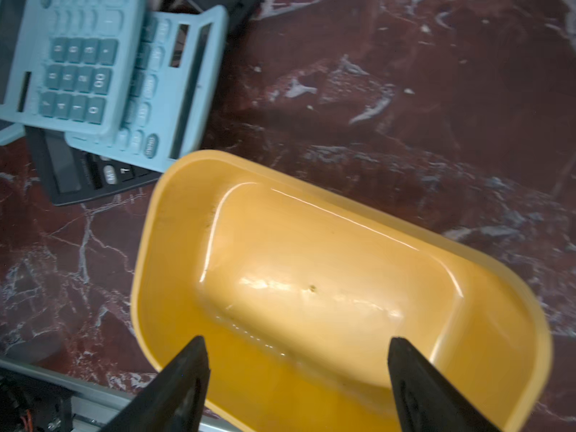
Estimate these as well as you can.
- To center the calculator at 169,96 on the gripper's axis, what sideways and vertical motion is required?
Options: left 10 cm / down 8 cm | left 10 cm / up 8 cm | right 10 cm / down 8 cm | right 10 cm / up 8 cm
- left 10 cm / up 8 cm
- How far in front of the end effector tip, along its axis, is the calculator at 169,96?
Options: 93 cm | 15 cm | 51 cm | 28 cm
- 15 cm
